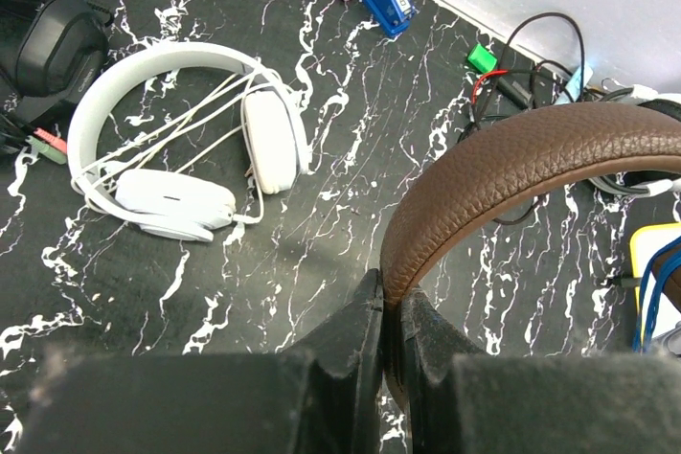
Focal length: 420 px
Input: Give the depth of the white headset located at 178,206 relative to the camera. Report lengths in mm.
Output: 322 mm.
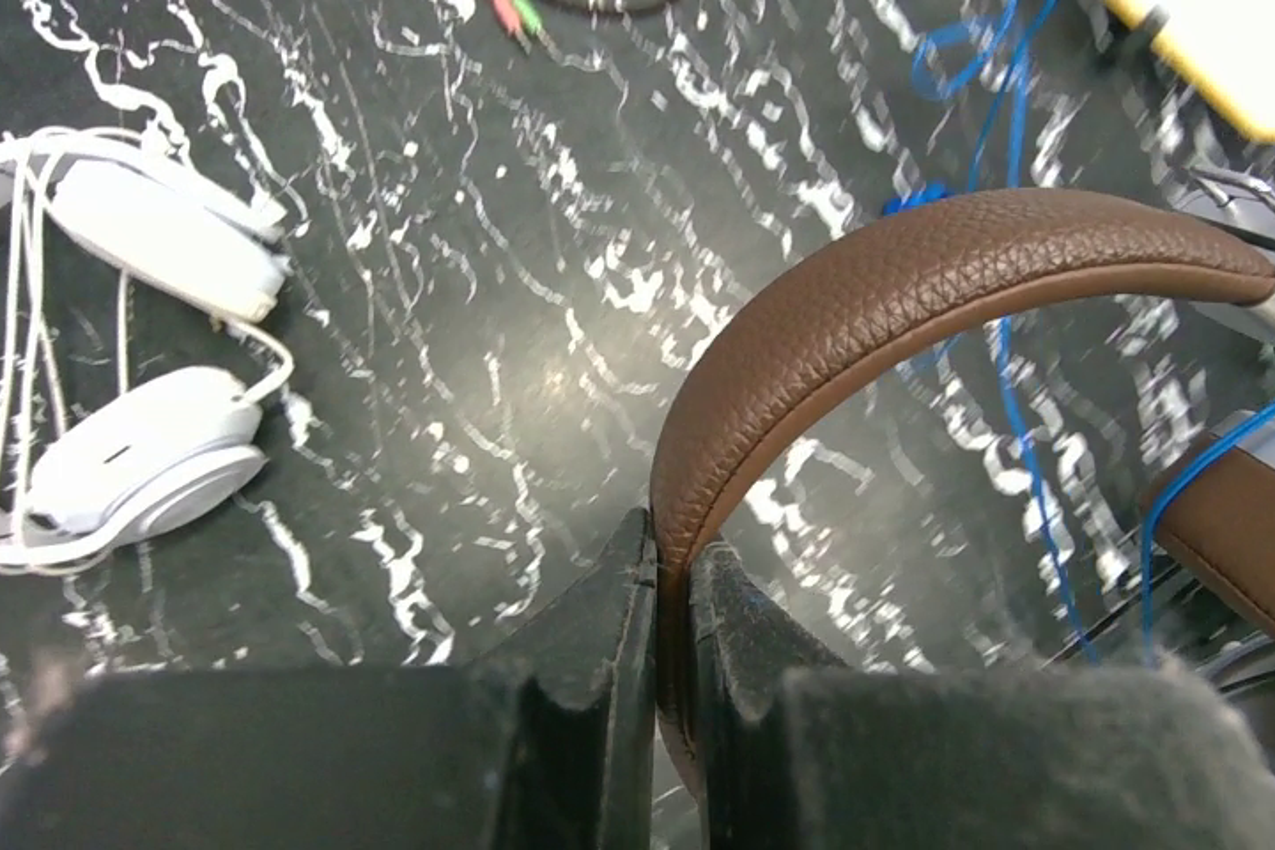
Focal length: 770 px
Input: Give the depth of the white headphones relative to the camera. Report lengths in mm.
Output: 305 mm.
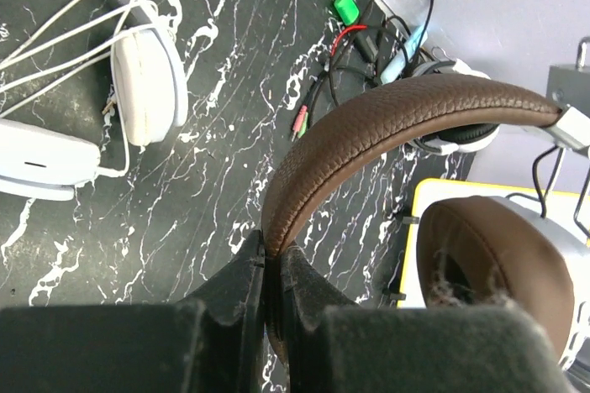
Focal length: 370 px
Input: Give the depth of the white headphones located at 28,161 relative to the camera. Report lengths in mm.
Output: 234 mm.
